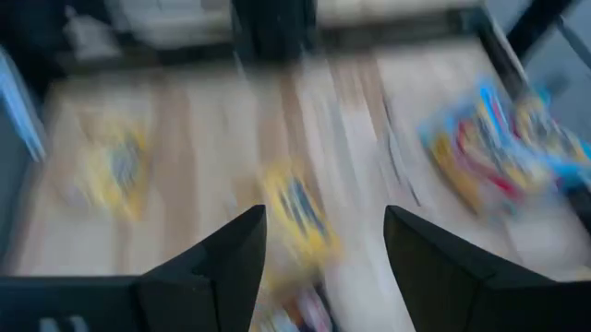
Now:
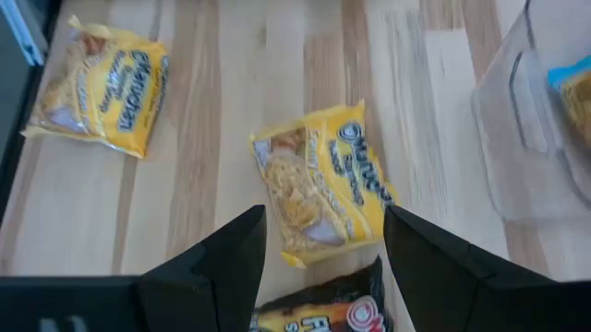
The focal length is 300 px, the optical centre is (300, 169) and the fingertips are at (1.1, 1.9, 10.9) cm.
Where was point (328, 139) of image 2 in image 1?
[280, 193]
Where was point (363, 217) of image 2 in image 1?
[309, 246]
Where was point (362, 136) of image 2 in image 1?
[304, 189]
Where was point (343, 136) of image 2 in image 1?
[291, 191]
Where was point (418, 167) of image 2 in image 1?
[346, 208]
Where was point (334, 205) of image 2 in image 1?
[289, 239]
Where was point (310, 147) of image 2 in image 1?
[268, 200]
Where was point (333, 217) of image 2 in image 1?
[289, 248]
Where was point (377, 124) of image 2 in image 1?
[314, 181]
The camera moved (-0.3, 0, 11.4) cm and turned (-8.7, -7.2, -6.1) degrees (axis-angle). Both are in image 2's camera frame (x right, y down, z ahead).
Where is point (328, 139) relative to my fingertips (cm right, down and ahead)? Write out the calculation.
Match in image 1: (280, 193)
Lens distortion: small, but the parallax is too slight for a reliable depth
Depth ≈ 26.2 cm
Right of the camera = (x - centre x) * depth / focal length = (328 - 300) * 26.2 / 300 = 2.4 cm
Down from the camera = (y - centre y) * depth / focal length = (139 - 169) * 26.2 / 300 = -2.6 cm
Offset = (right, down, depth) - fingertips = (2.4, -2.6, 26.2) - (1.1, 1.9, 10.9) = (1.3, -4.5, 15.3) cm
Between the fingers? no
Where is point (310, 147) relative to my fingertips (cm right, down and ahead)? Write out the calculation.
Match in image 1: (268, 200)
Lens distortion: small
Without the rotation = (268, 200) rotated by (8.7, 7.2, 6.1) degrees = (305, 153)
Parallax in y = 153 - 147 = 6 px, too small to triangulate
Depth ≈ 26.2 cm
Right of the camera = (x - centre x) * depth / focal length = (310 - 300) * 26.2 / 300 = 0.9 cm
Down from the camera = (y - centre y) * depth / focal length = (147 - 169) * 26.2 / 300 = -1.9 cm
Offset = (right, down, depth) - fingertips = (0.9, -1.9, 26.2) - (1.1, 1.9, 10.9) = (-0.2, -3.8, 15.3) cm
Between the fingers? no
